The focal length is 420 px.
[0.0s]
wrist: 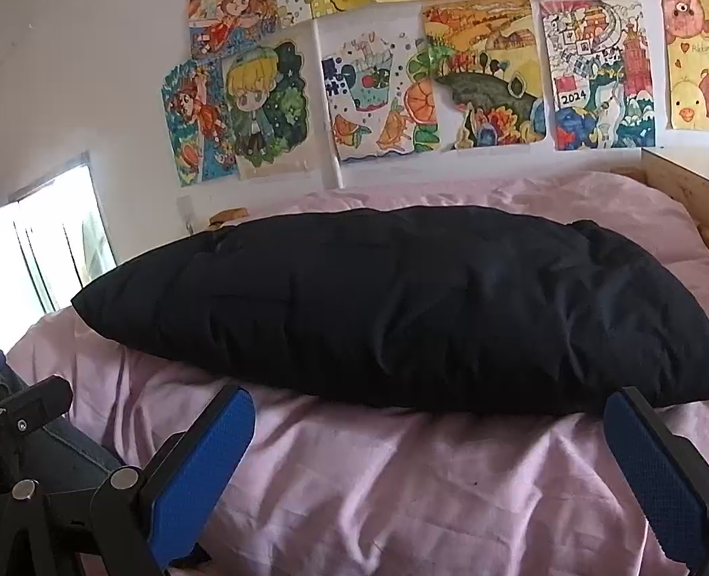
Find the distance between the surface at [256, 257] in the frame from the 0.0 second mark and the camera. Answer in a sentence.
The surface at [256, 257] in the frame from the 0.0 second mark has a depth from the camera of 30.7 cm.

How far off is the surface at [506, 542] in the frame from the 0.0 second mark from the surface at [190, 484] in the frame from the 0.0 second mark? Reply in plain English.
Straight-line distance, the surface at [190, 484] in the frame from the 0.0 second mark to the surface at [506, 542] in the frame from the 0.0 second mark: 20.7 cm.

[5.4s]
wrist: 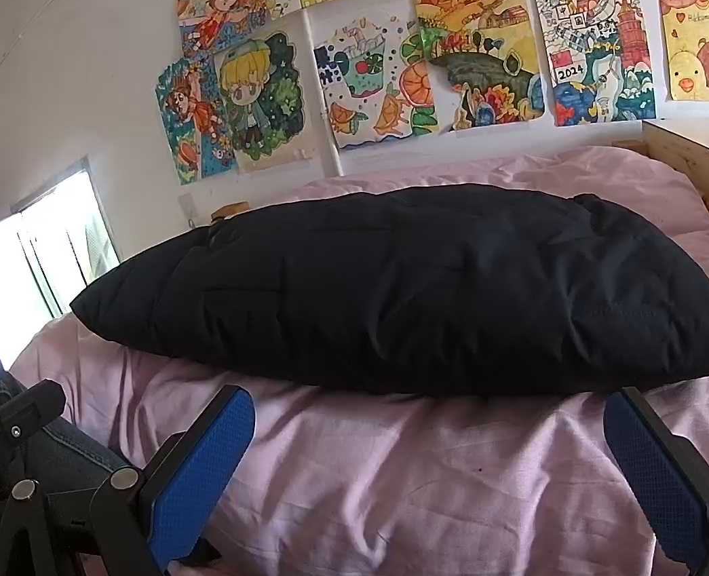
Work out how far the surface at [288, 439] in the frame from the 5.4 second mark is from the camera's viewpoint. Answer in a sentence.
The surface at [288, 439] in the frame from the 5.4 second mark lies at roughly 29.1 cm from the camera.

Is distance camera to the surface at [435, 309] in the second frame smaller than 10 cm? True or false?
False

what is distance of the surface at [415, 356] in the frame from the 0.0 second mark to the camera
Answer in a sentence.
The surface at [415, 356] in the frame from the 0.0 second mark appears at a camera distance of 24.3 cm.

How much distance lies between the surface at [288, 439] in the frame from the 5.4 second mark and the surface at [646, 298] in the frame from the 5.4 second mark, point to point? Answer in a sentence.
The surface at [288, 439] in the frame from the 5.4 second mark and the surface at [646, 298] in the frame from the 5.4 second mark are 26.1 cm apart.

